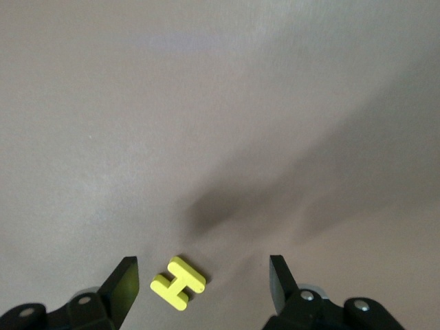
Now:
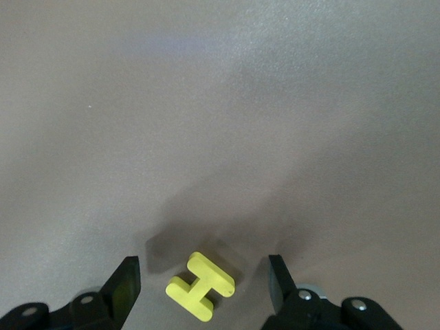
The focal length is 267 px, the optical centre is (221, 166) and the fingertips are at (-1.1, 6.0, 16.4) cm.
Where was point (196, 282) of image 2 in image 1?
[174, 280]
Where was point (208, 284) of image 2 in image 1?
[184, 283]
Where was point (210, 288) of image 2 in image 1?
[185, 285]
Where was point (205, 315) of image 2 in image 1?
[181, 306]
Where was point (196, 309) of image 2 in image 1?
[174, 301]
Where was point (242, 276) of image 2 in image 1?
[211, 277]
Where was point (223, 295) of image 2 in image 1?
[195, 291]
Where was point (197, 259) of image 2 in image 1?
[176, 263]
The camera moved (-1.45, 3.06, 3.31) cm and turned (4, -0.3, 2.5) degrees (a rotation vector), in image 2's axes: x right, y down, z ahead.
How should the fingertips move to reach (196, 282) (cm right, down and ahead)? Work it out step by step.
Same point in image 1: (174, 280)
Lens distortion: small
Corrected for the turn = (174, 280) rotated by (-4, 0.3, -2.5) degrees = (179, 305)
Shift in y = 305 − 282 = 23 px
Pixels from centre = 305 − 166 = 139 px
Depth = (focal length × move down − pixels from centre × move ahead) / shift = (267 × 3.06 − 139 × 3.31) / 23 = (817.02 − 460.09) / 23 = 356.93 / 23 = 15.5 cm
Right of the camera = (x − centre x) × depth / focal length = (196 − 221) × 15.5 / 267 = -1.5 cm
Down from the camera = (y − centre y) × depth / focal length = (282 − 166) × 15.5 / 267 = 6.7 cm
Offset = (right, down, depth) − fingertips = (-1.5, 6.7, 15.5) − (-1.1, 6.0, 16.4) = (-0.4, 0.7, -0.9) cm
Is that point where the fingertips would close? yes
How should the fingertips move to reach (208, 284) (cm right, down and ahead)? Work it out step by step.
Same point in image 1: (184, 283)
Lens distortion: small
Corrected for the turn = (184, 283) rotated by (-4, 0.3, -2.5) degrees = (190, 307)
Shift in y = 307 − 284 = 23 px
Pixels from centre = 307 − 166 = 141 px
Depth = (focal length × move down − pixels from centre × move ahead) / shift = (267 × 3.06 − 141 × 3.31) / 23 = (817.02 − 466.71) / 23 = 350.31 / 23 = 15.2 cm
Right of the camera = (x − centre x) × depth / focal length = (208 − 221) × 15.2 / 267 = -0.7 cm
Down from the camera = (y − centre y) × depth / focal length = (284 − 166) × 15.2 / 267 = 6.7 cm
Offset = (right, down, depth) − fingertips = (-0.7, 6.7, 15.2) − (-1.1, 6.0, 16.4) = (0.4, 0.7, -1.2) cm
Is that point where the fingertips would close? yes
